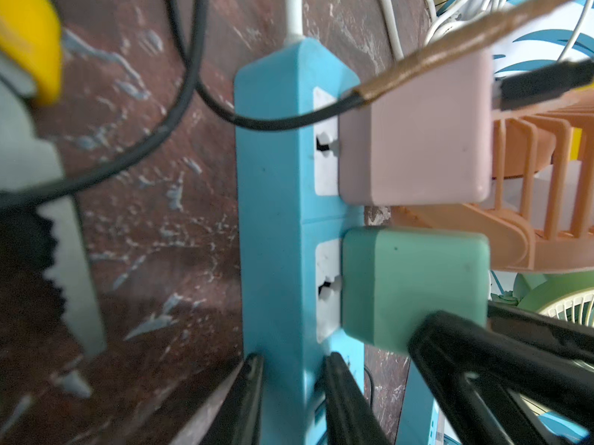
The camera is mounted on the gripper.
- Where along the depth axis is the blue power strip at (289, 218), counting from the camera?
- 8.4 cm
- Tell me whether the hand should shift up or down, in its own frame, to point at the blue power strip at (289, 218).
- up
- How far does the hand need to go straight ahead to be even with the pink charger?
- 2.0 cm
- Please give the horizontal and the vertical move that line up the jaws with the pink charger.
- right: 4.0 cm; up: 7.3 cm
